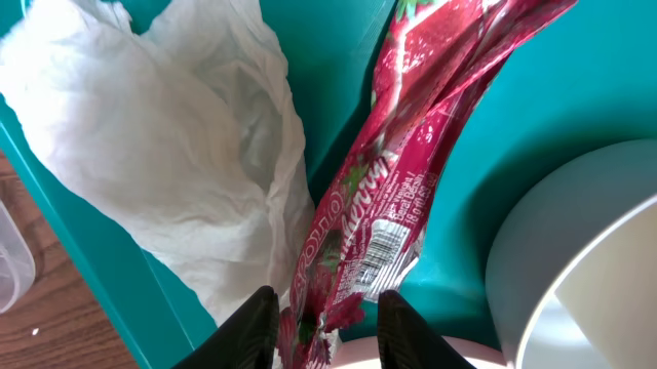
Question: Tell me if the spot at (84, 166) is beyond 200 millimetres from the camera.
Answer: Nope

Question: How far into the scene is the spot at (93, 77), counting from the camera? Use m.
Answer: 0.094

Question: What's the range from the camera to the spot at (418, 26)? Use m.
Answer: 0.093

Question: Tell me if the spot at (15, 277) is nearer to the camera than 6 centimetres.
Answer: Nope

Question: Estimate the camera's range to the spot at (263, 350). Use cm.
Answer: 7.9

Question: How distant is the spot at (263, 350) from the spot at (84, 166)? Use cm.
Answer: 7.6

